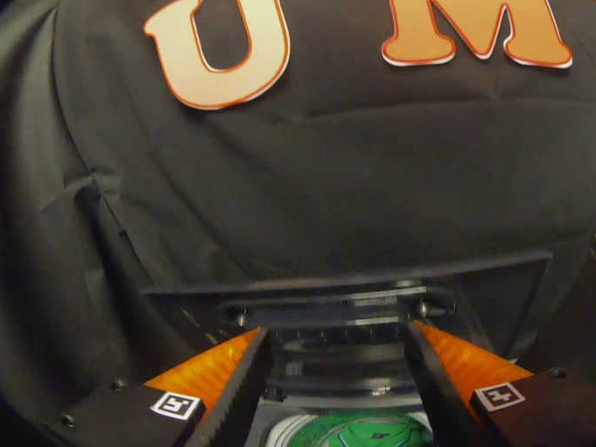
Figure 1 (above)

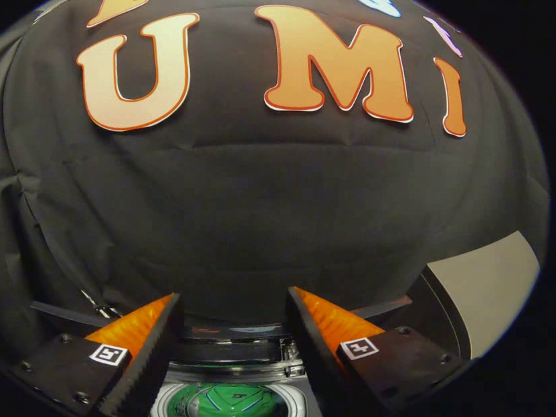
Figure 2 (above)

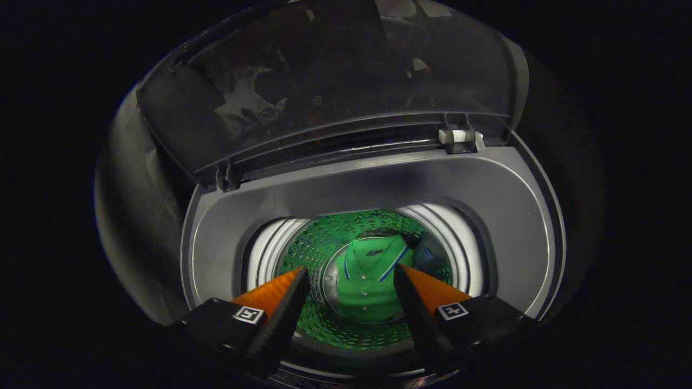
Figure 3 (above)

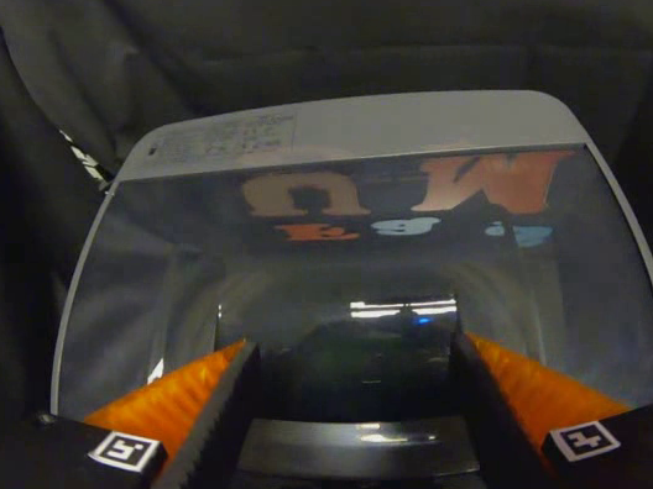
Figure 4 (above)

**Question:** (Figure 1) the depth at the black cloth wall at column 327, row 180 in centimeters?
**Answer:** ~56.4 cm

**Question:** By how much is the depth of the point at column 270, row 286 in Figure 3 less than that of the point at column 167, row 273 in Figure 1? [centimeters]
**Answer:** 64.1 cm

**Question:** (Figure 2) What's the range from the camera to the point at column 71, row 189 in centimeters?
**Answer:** ~41.5 cm

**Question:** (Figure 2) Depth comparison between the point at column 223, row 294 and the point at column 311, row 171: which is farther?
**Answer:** the point at column 223, row 294

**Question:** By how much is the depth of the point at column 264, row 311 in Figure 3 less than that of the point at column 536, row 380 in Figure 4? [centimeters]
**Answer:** 4.1 cm

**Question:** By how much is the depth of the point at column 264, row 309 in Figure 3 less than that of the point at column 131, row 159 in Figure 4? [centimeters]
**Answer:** 25.9 cm

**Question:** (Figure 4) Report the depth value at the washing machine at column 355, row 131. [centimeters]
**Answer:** ~29.7 cm

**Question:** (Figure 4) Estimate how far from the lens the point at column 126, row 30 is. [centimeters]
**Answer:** ~54.9 cm

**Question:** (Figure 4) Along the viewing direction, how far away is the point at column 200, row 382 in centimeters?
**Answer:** ~12.8 cm

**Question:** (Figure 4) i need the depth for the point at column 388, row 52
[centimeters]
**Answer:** ~55.3 cm

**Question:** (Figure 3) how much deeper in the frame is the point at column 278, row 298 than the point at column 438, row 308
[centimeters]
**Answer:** ~2.4 cm

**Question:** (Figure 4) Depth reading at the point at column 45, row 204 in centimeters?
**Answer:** ~67.5 cm

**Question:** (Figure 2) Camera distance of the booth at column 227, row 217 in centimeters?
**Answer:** ~52.5 cm

